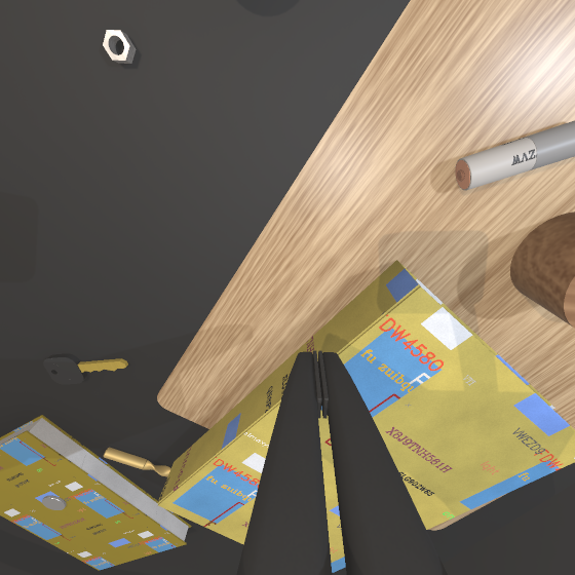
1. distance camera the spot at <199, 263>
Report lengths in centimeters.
About 16.1cm.
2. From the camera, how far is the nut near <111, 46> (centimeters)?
Looks like 11.7cm.
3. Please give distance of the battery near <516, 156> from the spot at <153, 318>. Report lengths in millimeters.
Approximately 202mm.
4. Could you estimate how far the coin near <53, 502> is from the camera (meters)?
That's 0.244m.
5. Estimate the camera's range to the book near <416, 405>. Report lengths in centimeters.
Maybe 15.7cm.
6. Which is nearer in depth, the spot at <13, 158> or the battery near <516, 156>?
That's the battery near <516, 156>.
